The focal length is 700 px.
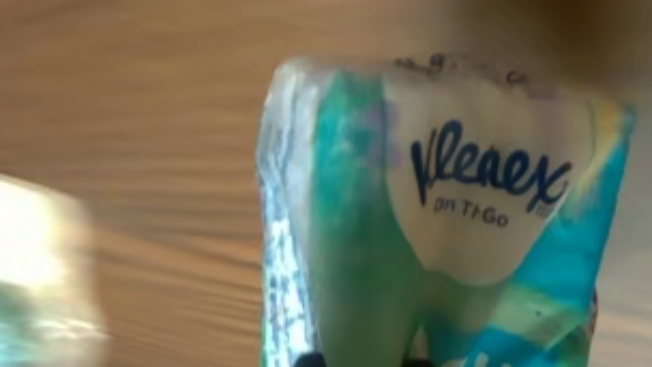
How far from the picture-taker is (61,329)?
0.286m

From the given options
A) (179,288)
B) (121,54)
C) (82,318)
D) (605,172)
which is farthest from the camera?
(82,318)

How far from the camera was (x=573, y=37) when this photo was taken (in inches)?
5.43

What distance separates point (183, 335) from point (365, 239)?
19.8 cm

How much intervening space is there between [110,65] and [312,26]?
0.074m

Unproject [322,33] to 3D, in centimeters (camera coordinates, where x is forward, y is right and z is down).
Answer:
(16.8, 0.0, -3.7)

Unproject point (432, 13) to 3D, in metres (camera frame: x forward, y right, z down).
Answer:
(0.151, 0.024, -0.038)

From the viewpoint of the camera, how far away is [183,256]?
242 mm

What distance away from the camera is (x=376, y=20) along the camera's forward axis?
158 millimetres

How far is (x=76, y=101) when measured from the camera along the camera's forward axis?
0.227 m

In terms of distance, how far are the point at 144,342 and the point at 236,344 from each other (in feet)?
0.162

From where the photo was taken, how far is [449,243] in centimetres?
8.9

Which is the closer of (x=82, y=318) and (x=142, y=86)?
(x=142, y=86)

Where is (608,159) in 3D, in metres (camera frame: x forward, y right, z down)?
(0.098, 0.041, -0.003)

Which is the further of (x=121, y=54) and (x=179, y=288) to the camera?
(x=179, y=288)

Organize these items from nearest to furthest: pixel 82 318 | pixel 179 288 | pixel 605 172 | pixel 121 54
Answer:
pixel 605 172
pixel 121 54
pixel 179 288
pixel 82 318

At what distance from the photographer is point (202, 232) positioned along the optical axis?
231 mm

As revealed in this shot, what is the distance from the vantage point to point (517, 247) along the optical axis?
3.70 inches

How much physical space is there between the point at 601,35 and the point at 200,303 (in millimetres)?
169

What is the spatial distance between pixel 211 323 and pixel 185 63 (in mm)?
102

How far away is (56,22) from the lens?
0.212 metres

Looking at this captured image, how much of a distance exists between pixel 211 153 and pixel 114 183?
48 mm
